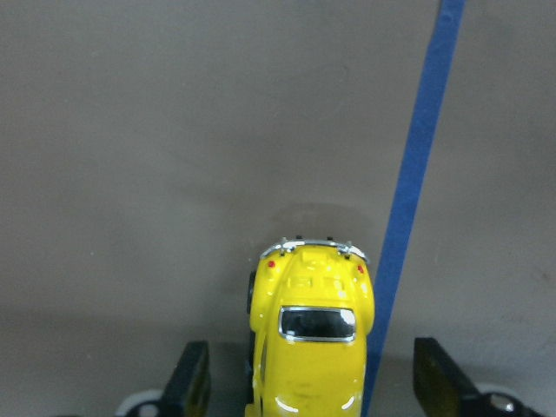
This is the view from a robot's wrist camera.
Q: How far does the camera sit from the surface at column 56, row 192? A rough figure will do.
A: The depth is 6 in.
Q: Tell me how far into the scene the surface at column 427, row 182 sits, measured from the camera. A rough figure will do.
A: Roughly 6 in from the viewpoint.
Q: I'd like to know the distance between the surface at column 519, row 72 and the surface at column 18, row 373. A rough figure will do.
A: It's about 10 in.
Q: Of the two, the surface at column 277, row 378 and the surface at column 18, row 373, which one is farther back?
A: My answer is the surface at column 18, row 373.
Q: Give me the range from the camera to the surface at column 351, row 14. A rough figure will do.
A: Close to 6 in.
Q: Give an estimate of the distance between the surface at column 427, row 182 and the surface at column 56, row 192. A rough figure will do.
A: Roughly 6 in.
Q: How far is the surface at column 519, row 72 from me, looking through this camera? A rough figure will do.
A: I'd say 6 in.
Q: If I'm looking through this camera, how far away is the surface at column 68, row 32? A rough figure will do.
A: I'd say 6 in.
